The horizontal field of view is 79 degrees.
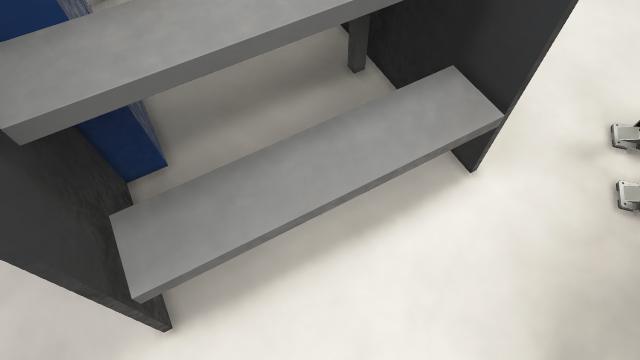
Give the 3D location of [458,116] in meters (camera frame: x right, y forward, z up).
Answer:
(0.404, 1.127, 0.185)

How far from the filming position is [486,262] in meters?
1.291

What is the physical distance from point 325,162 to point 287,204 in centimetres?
16.1

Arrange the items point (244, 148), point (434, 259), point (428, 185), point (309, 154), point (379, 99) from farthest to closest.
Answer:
point (244, 148) → point (428, 185) → point (434, 259) → point (379, 99) → point (309, 154)

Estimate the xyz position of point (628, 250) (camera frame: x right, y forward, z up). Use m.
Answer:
(1.037, 1.298, -0.237)

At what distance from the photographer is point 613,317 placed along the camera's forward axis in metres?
1.192

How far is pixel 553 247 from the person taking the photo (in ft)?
4.300

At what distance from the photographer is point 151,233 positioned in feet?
3.165

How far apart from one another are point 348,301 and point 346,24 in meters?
1.301

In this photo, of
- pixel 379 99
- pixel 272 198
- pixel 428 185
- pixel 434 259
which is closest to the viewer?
pixel 272 198

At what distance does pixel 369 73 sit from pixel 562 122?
0.824 meters

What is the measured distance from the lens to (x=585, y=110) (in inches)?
63.27

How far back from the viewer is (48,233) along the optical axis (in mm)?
732

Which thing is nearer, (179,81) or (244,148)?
(179,81)

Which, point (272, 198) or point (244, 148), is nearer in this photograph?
point (272, 198)

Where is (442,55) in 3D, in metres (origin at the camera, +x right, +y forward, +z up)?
(0.418, 1.317, 0.425)

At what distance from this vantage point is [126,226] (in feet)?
3.204

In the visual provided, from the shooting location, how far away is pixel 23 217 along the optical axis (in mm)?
673

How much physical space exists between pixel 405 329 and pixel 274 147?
26.97 inches

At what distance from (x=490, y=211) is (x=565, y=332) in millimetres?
431

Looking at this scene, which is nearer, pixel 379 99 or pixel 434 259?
pixel 379 99

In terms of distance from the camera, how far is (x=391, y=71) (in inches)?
65.75

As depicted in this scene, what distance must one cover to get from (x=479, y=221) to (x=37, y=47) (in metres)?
1.338
